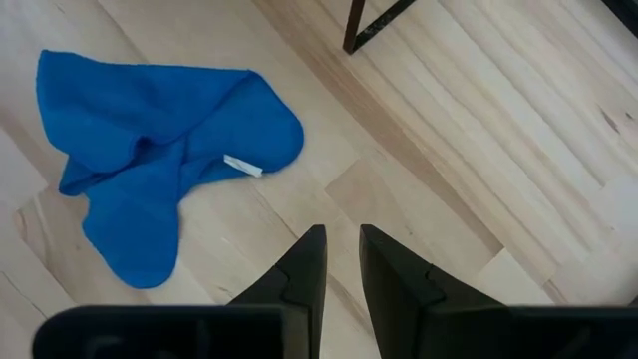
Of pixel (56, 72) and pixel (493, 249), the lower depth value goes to pixel (56, 72).
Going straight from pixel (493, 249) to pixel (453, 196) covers 0.062 m.
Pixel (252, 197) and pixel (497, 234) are 0.231 m apart.
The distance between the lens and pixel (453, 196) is 0.302 m.
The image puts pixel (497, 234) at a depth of 0.301 m.
